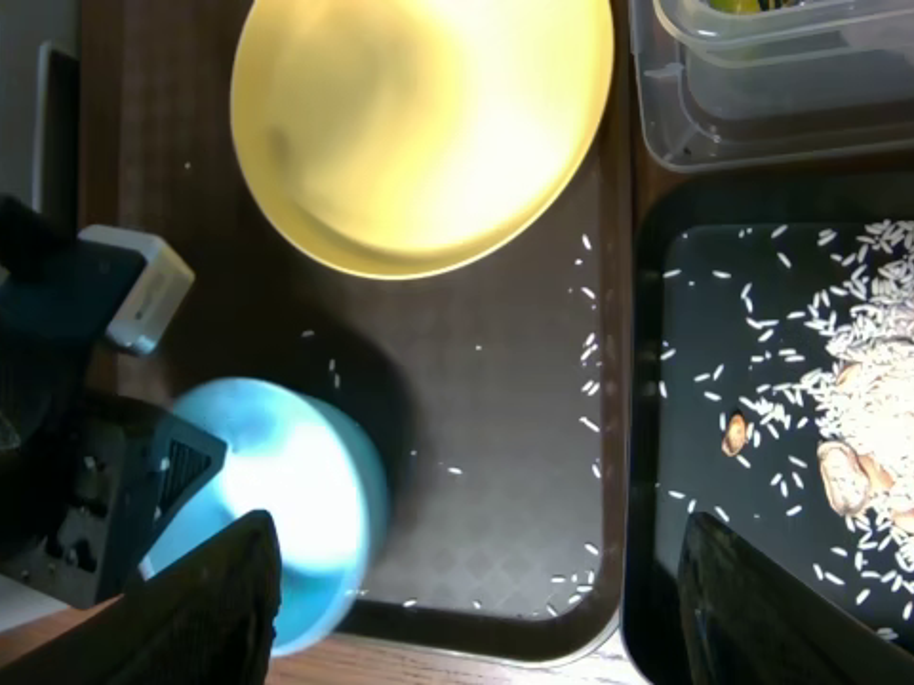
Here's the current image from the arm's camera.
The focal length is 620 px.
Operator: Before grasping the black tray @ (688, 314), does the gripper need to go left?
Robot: No
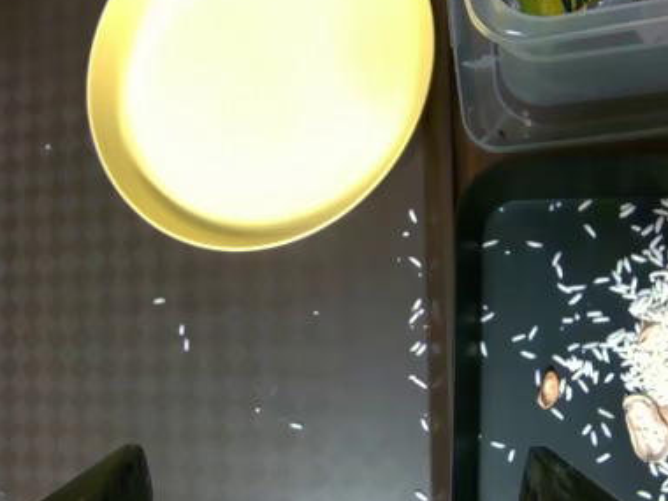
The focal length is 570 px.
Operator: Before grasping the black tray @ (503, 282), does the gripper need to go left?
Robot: No
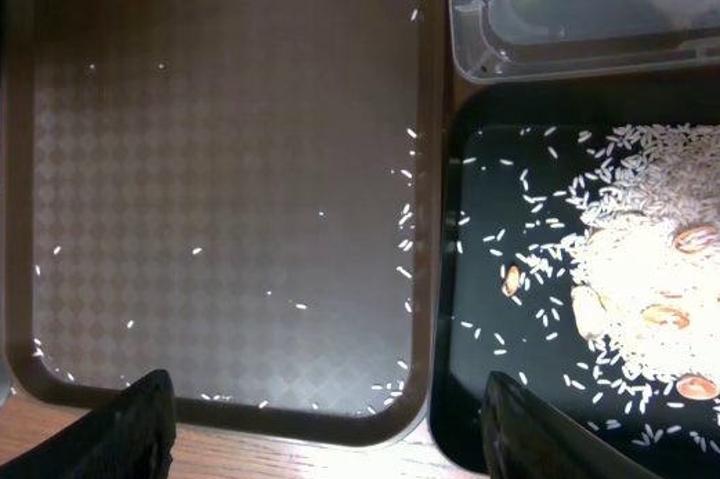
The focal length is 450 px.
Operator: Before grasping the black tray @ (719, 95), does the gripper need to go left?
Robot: No
